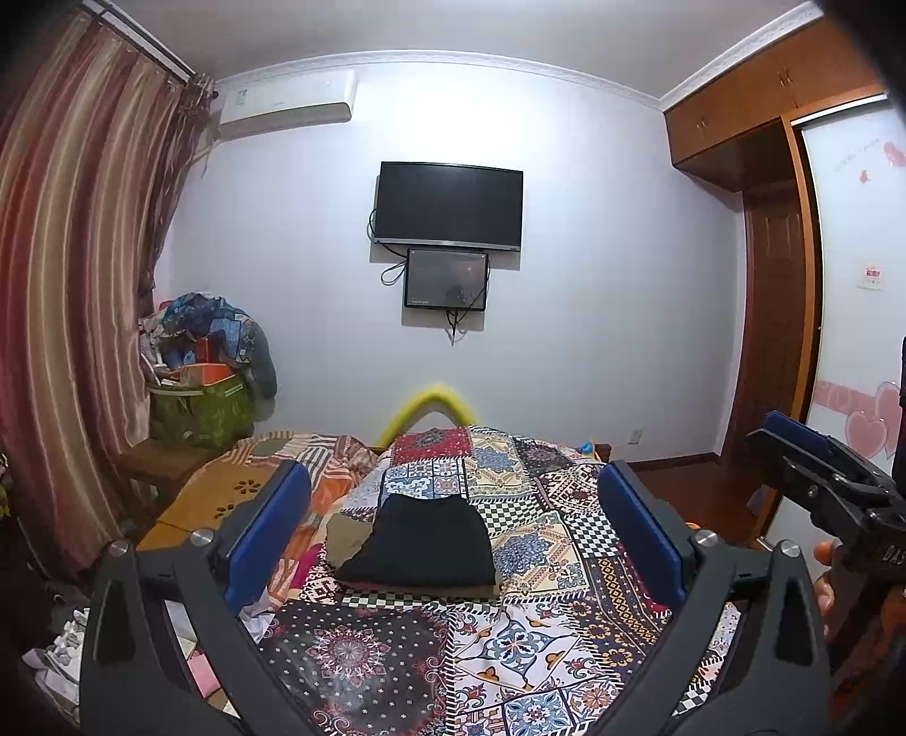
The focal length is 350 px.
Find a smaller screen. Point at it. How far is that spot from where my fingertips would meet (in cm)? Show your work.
Where the fingertips would meet: at (453, 458), depth: about 13.1 cm
Smaller screen: at (446, 279), depth: about 164.5 cm
Forward = object depth - fingertip depth = 164.5 - 13.1 = 151.4 cm
Right of the fingertips: about -3.9 cm
Down from the fingertips: about -45.3 cm
Distance = sqrt(forward^2 + right^2 + down^2) = sqrt(151.4^2 + (-3.9)^2 + (-45.3)^2) = 158.1 cm
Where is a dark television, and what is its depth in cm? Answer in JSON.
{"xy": [449, 206], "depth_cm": 158.4}
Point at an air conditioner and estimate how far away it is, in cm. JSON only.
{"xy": [286, 102], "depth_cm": 133.4}
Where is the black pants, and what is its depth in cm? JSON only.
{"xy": [421, 538], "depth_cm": 56.9}
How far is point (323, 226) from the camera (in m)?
1.61
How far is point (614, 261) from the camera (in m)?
1.76
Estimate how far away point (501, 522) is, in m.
0.75
